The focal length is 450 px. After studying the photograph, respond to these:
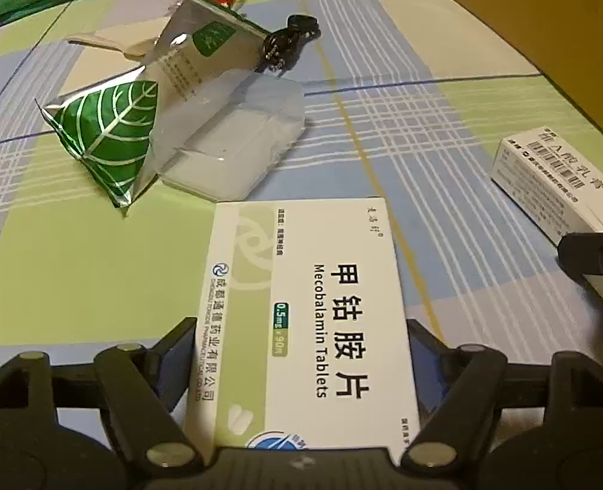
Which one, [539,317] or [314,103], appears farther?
[314,103]

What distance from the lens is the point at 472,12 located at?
1.249ft

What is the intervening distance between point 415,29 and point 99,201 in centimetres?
30.1

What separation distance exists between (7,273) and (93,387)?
16.0 centimetres

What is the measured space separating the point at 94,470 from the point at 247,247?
116 mm

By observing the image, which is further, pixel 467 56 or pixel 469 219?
pixel 467 56

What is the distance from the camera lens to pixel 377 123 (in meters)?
0.270

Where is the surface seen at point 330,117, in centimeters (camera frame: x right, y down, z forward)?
(1.8, -8.0, 27.5)

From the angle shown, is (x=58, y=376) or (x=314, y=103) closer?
(x=58, y=376)

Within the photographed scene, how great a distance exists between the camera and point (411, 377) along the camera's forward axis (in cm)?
12.9

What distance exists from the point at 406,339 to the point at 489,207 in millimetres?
118

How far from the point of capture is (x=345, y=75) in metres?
0.307

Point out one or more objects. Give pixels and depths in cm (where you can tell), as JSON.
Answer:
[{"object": "black cable", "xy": [285, 43]}, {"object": "checked tablecloth", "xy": [7, 280], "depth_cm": 19.9}, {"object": "ointment box", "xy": [552, 178], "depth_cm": 19.4}, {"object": "clear plastic case", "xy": [235, 148]}, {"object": "white Mecobalamin tablet box", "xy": [306, 292], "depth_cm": 15.1}, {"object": "green leaf foil pouch", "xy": [109, 136], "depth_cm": 22.0}]

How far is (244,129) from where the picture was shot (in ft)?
0.881

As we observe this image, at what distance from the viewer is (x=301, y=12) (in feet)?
1.251

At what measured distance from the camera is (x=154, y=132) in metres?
0.235

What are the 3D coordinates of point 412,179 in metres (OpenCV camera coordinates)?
(0.061, -0.035, 0.237)

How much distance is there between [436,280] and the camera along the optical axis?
19.4 centimetres
